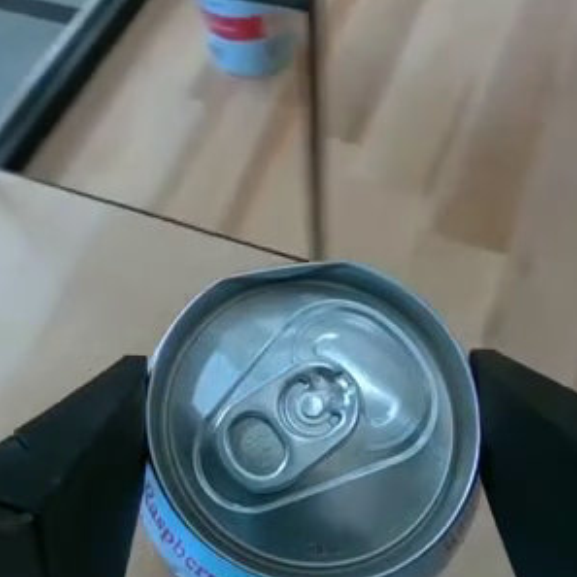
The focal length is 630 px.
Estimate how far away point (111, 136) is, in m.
0.386
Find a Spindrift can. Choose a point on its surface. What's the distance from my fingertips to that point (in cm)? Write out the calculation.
Where the fingertips would meet: at (309, 385), depth ≈ 11.0 cm
Spindrift can: at (313, 412), depth ≈ 9.9 cm
Ahead = object depth - fingertip depth = 9.9 - 11.0 = -1.1 cm
Right of the fingertips ≈ 0.0 cm
Down from the fingertips ≈ 0.3 cm
Total distance = √(ahead² + right² + down²) = √((-1.1)² + 0.0² + 0.3²) = 1.1 cm
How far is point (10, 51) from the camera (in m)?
1.705
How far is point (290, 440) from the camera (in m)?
0.098
